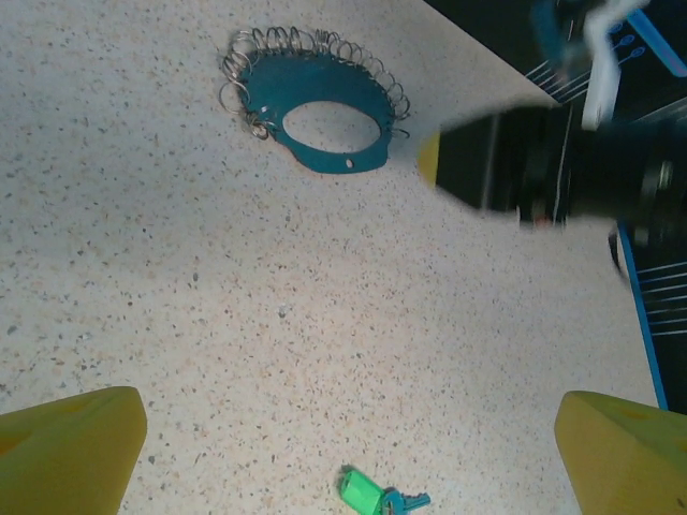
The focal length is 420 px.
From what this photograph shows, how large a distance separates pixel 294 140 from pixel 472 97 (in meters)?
0.305

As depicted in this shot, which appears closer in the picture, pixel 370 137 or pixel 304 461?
pixel 304 461

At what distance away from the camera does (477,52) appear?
0.577 metres

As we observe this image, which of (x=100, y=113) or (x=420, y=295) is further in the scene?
(x=420, y=295)

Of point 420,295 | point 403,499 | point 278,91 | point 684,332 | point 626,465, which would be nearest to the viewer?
point 626,465

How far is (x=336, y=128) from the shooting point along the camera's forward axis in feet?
1.227

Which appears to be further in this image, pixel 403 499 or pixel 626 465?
pixel 403 499

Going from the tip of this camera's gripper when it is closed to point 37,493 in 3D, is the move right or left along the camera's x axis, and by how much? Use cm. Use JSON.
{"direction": "left", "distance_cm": 4.9}

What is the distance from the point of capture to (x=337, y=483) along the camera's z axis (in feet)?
0.932

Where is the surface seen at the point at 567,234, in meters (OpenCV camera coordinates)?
(0.321, -0.032, 0.595)

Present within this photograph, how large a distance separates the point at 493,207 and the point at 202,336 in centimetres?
18.9

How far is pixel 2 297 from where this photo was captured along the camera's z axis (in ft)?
0.671

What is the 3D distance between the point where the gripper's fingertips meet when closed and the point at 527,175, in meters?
0.184

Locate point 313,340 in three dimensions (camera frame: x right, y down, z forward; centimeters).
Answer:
(-2.1, 6.1, 30.3)

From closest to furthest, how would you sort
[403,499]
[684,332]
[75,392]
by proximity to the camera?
[75,392] → [403,499] → [684,332]

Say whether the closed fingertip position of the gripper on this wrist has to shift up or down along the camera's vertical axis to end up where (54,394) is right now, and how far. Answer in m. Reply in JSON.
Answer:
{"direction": "down", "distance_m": 0.034}

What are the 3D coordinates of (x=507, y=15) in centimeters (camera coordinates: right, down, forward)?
(21.8, -32.2, 55.1)

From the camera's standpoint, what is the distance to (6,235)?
212 millimetres

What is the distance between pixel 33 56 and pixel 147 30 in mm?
77

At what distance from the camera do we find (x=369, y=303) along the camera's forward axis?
34.4 centimetres

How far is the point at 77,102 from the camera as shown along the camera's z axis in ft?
0.819

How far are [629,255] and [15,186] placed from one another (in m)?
0.860

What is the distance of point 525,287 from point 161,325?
0.406 m

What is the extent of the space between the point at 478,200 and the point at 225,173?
17.3 centimetres

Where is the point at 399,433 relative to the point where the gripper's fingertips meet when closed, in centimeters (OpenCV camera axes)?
(4.3, 10.5, 23.3)

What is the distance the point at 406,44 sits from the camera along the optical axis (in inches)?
18.80

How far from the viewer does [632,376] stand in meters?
0.602
